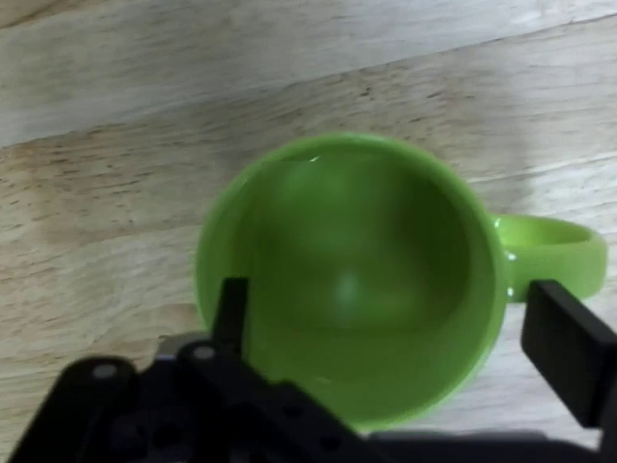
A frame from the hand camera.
> Is it more than 10 inches from the camera to the spot at (594, 418)?
(A) Yes
(B) No
B
> Is it more than 6 inches from the camera to the spot at (399, 93)?
(A) Yes
(B) No
A
> Is it more than 6 inches from the camera to the spot at (406, 60)?
(A) No
(B) Yes
B
> Is it more than 10 inches from the camera to the spot at (407, 286)?
(A) Yes
(B) No
B
> Is it more than 4 inches from the camera to the spot at (605, 119)?
(A) Yes
(B) No
A
> Is it more than 22 inches from the camera to the spot at (483, 174)?
(A) No
(B) Yes
A
